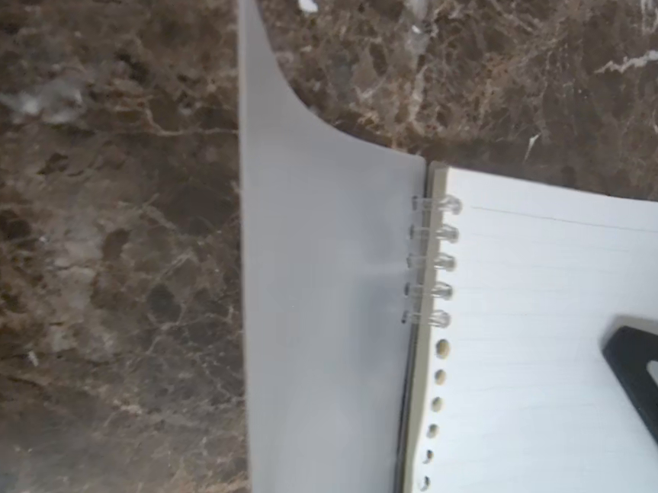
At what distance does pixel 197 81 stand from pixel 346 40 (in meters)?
0.06

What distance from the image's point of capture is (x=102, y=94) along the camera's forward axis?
115mm

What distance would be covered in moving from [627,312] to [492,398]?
0.09 meters

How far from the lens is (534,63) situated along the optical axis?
0.24 metres

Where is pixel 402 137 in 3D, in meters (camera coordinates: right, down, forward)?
(0.025, -0.036, 0.187)

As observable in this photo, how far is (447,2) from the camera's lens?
0.20 meters

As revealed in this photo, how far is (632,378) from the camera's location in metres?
0.23

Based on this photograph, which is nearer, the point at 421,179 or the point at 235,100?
the point at 235,100

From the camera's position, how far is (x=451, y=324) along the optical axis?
0.20 meters

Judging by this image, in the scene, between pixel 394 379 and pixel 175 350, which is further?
pixel 394 379

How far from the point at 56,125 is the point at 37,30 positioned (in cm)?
1.9

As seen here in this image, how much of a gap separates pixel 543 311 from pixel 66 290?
191 mm

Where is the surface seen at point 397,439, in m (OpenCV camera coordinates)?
(0.024, 0.066, 0.191)

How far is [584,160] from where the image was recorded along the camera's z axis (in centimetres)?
28.3

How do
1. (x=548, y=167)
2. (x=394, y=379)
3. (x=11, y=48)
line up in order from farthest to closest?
(x=548, y=167)
(x=394, y=379)
(x=11, y=48)

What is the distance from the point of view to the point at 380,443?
0.18m

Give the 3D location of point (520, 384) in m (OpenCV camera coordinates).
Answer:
(0.077, 0.054, 0.224)

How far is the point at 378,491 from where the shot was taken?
18.7cm

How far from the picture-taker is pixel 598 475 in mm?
251

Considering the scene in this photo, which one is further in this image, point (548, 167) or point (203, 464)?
point (548, 167)

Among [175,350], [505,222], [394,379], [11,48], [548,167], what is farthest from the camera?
[548,167]

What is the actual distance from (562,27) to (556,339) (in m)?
0.13
